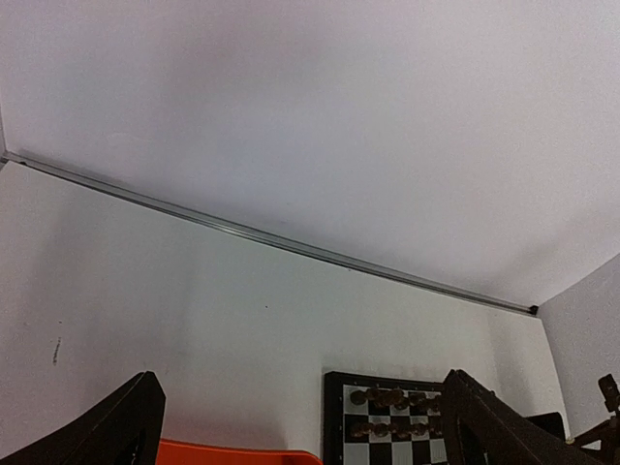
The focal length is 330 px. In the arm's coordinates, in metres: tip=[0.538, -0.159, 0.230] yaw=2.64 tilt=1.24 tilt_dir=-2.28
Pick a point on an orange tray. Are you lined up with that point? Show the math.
Orange tray: at (172, 452)
Spot straight below the gripper: (171, 435)
Gap right in the picture ≈ 0.002 m
Gap up in the picture ≈ -0.016 m
Picture right, in the arm's axes = (cos(yaw), sin(yaw)) = (cos(2.64), sin(2.64)) = (-0.877, 0.481)
Picture up, in the arm's axes = (-sin(yaw), cos(yaw)) = (-0.481, -0.877)
Move = gap right × picture right + gap up × picture up = 0.002 × (-0.877, 0.481) + (-0.016) × (-0.481, -0.877) = (0.006, 0.015) m
Goal = tip + move = (0.538, -0.159) + (0.006, 0.015) = (0.544, -0.144) m
Distance to move = √(0.006² + 0.015²) = 0.016 m
Lined up (within 0.02 m)? 0.016 < 0.02, so yes
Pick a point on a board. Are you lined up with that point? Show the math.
Board: at (343, 449)
Spot straight below the gripper: (171, 435)
Gap right in the picture ≈ 0.165 m
Gap up in the picture ≈ -0.001 m
Picture right, in the arm's axes = (cos(yaw), sin(yaw)) = (cos(2.64), sin(2.64)) = (-0.877, 0.481)
Picture up, in the arm's axes = (-sin(yaw), cos(yaw)) = (-0.481, -0.877)
Move = gap right × picture right + gap up × picture up = 0.165 × (-0.877, 0.481) + (-0.001) × (-0.481, -0.877) = (-0.144, 0.080) m
Goal = tip + move = (0.538, -0.159) + (-0.144, 0.080) = (0.394, -0.079) m
Distance to move = √((-0.144)² + 0.080²) = 0.165 m
Lined up (within 0.02 m)? 0.165 ≥ 0.02, so no
